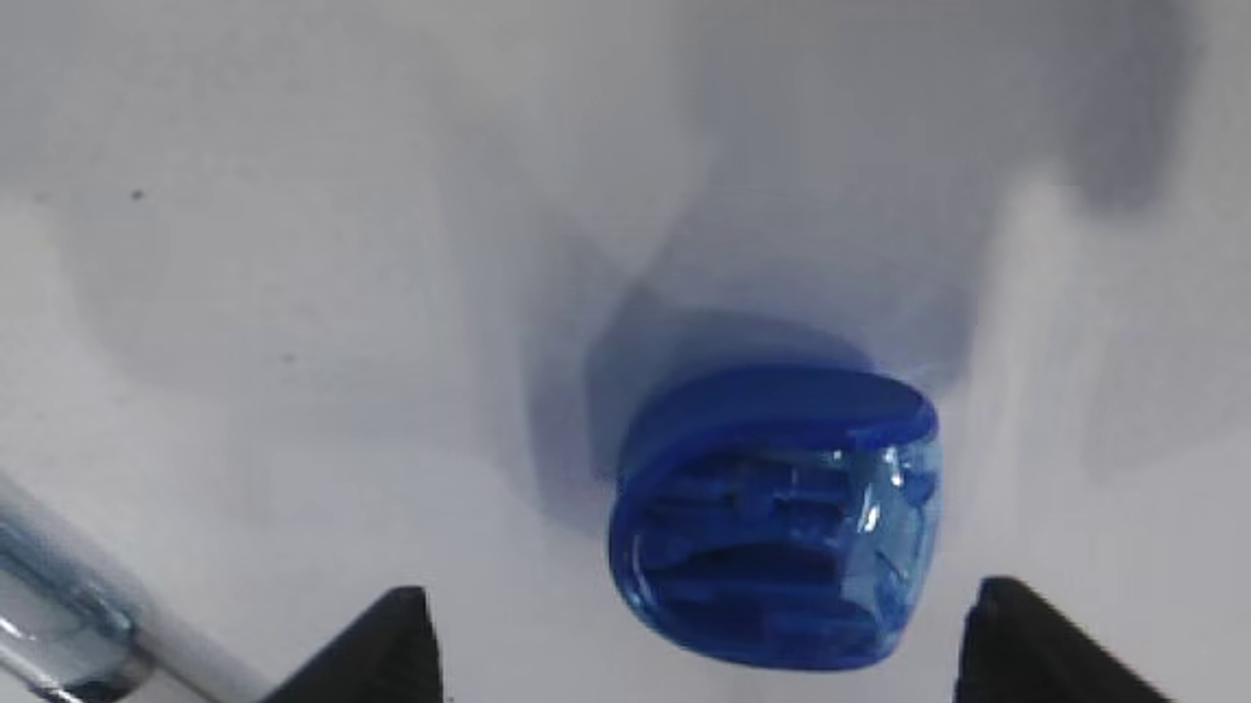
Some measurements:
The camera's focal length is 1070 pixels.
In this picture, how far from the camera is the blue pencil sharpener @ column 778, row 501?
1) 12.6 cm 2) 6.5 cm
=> 1) 12.6 cm
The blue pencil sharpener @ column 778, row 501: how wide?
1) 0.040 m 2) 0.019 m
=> 1) 0.040 m
